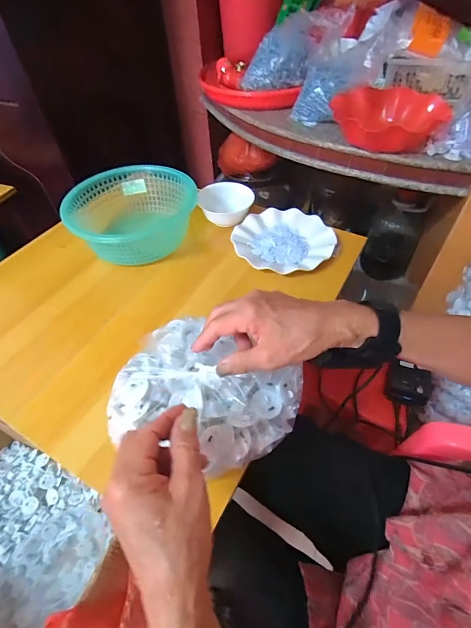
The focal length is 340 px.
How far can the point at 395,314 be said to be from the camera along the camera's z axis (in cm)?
30.3

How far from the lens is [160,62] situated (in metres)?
1.086

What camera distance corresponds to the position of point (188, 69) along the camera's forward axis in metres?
1.094

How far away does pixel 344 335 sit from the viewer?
30.3 centimetres

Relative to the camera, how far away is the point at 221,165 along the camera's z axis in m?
1.140

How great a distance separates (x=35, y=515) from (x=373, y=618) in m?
0.754

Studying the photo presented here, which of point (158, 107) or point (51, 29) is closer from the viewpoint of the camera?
point (51, 29)

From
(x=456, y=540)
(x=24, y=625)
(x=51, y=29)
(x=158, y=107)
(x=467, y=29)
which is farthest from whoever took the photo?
(x=158, y=107)

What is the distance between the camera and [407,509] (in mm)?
395

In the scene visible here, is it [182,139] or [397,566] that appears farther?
[182,139]

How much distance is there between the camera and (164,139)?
1303 mm

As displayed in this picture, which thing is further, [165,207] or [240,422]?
[165,207]

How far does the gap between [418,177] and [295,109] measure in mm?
331

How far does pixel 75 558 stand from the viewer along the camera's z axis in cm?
74.7

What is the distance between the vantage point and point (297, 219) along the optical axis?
682mm

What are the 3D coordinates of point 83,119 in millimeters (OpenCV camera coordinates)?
(-529, -678, 1186)

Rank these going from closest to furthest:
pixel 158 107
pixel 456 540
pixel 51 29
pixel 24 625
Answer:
1. pixel 456 540
2. pixel 24 625
3. pixel 51 29
4. pixel 158 107

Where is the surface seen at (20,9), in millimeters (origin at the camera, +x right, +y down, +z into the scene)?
(-595, -842, 941)

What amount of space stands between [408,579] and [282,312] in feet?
0.908

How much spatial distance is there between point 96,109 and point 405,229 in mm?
1107

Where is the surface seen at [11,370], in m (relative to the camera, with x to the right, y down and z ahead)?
(-0.329, 0.083, 0.500)

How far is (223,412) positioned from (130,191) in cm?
55.6

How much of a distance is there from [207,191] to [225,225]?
0.324 ft
